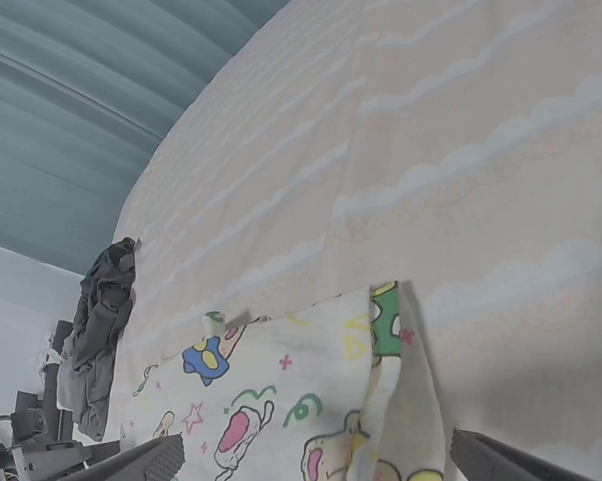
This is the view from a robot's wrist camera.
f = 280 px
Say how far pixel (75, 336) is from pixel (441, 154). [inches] It comes to 29.2 in.
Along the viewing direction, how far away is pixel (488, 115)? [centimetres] 14.4 cm from the camera.
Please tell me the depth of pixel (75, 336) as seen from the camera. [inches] 20.5 in or so.
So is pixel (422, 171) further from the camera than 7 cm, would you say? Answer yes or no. yes
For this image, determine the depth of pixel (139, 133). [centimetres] Its depth is about 142.0 cm.
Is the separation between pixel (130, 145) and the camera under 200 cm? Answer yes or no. yes
